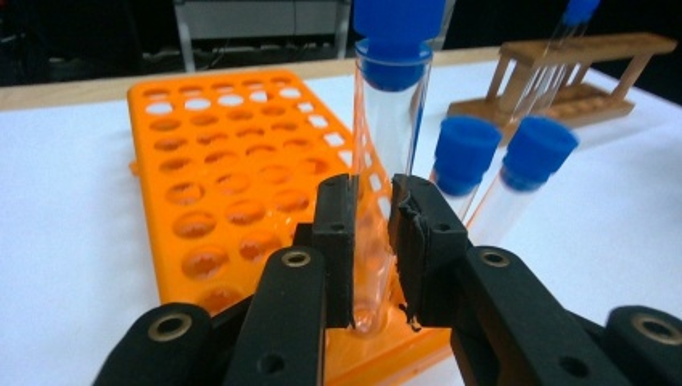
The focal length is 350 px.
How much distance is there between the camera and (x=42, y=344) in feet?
0.505

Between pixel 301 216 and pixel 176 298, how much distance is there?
0.205 feet

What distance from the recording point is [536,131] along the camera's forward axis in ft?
0.319

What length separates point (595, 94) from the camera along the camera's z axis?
1.404 ft

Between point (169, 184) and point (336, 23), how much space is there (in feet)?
5.875

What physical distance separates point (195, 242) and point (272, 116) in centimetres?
11.3

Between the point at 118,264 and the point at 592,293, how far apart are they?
0.275 meters

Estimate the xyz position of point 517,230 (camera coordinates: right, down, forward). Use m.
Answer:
(0.124, 0.026, 0.245)

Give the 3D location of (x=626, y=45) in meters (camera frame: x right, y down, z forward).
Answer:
(0.279, -0.145, 0.339)

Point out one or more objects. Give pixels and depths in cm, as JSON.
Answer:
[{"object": "blue cap", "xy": [396, 66], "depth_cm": 6.0}, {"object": "orange rack", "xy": [217, 161], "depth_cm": 19.2}]

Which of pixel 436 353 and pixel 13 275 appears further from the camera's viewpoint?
pixel 13 275

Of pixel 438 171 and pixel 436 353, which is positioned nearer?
pixel 438 171

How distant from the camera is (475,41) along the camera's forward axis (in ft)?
4.646

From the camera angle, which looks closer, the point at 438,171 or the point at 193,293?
the point at 438,171

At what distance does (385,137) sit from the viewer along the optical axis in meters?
0.069

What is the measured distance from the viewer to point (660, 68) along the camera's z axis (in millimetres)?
822

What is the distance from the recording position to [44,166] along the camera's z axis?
241mm

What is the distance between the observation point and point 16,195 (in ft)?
0.715
